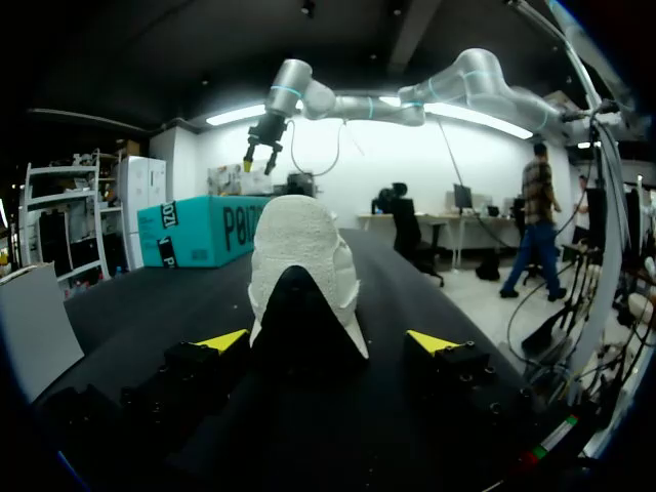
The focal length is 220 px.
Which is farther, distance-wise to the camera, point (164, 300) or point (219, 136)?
point (219, 136)

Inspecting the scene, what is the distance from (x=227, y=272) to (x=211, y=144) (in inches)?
155.16

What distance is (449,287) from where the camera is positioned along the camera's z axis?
2.093 meters

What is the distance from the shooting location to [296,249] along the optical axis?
0.134 meters

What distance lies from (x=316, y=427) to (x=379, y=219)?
3297 millimetres

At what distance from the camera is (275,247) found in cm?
13.5

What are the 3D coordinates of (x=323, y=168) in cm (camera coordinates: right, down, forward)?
(-8.2, -127.1, 315.0)

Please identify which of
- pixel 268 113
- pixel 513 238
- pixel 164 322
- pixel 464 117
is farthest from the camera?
pixel 513 238

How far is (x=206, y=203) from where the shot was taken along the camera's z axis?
39.3 centimetres

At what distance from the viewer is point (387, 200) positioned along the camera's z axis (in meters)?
2.910

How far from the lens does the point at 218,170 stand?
3.232m

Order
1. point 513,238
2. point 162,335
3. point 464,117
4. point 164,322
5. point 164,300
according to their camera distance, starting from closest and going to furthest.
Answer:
point 162,335 < point 164,322 < point 164,300 < point 464,117 < point 513,238

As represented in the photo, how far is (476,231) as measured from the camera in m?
3.064

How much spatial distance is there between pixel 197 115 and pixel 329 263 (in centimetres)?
403.3

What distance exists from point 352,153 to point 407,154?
0.888 m

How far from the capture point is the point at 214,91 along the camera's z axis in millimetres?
2505

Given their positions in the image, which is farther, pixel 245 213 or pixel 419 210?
pixel 419 210

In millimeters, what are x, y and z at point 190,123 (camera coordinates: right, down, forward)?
(-2492, -2304, 2792)

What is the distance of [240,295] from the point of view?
28.4 centimetres

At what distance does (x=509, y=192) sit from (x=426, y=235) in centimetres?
212.2

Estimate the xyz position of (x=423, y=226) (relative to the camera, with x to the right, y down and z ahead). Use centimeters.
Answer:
(143.9, -38.8, 304.7)

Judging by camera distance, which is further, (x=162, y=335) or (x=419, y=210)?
(x=419, y=210)

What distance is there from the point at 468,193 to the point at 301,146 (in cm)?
276.2
